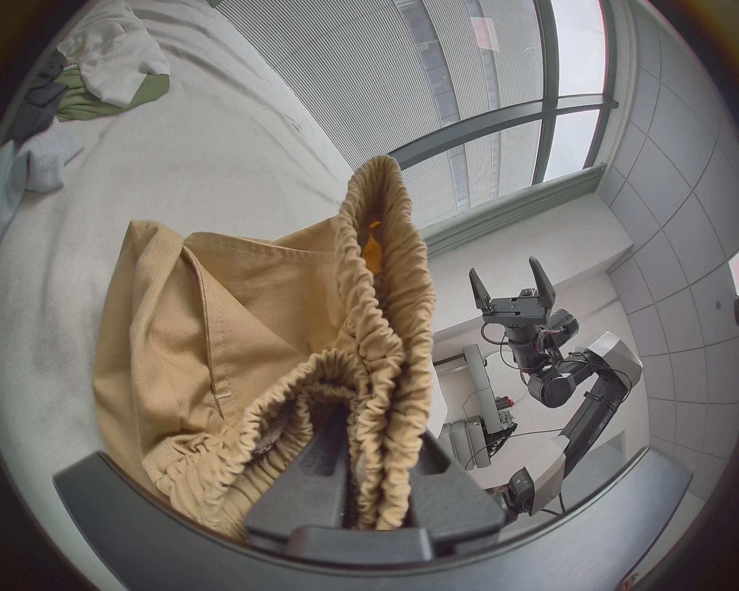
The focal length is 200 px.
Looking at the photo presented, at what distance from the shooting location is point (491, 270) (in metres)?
1.765

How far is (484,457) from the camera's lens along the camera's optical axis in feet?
5.272

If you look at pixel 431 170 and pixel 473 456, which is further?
pixel 473 456

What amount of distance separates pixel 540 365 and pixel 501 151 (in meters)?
1.661

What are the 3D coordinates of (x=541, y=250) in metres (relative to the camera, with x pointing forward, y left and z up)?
(1.578, -1.719, 0.453)

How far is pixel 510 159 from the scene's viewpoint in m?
1.198

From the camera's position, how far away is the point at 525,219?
1685mm

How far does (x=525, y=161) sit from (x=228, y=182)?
208.8 cm

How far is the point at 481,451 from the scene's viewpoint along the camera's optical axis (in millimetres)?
1635

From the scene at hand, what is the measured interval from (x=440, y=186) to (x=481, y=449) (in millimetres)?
2605

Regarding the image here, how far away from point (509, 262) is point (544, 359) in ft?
6.079

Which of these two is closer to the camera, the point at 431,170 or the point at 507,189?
the point at 431,170

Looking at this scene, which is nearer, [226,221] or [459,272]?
[226,221]

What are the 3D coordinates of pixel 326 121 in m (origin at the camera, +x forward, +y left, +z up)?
(0.905, 0.244, 0.997)

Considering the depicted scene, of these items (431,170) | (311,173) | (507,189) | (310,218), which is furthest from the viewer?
(507,189)

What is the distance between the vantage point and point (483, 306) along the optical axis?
30.2 cm

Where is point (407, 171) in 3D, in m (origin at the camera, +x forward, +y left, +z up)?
(1.220, -0.264, 0.852)

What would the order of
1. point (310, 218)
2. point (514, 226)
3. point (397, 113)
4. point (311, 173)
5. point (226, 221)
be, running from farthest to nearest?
1. point (514, 226)
2. point (397, 113)
3. point (311, 173)
4. point (310, 218)
5. point (226, 221)

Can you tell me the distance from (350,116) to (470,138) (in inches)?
30.62

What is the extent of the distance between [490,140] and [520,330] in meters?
1.542

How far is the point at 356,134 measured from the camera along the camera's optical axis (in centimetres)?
100.6

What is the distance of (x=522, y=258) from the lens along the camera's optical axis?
1.648 metres

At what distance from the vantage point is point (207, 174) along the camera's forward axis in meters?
0.175
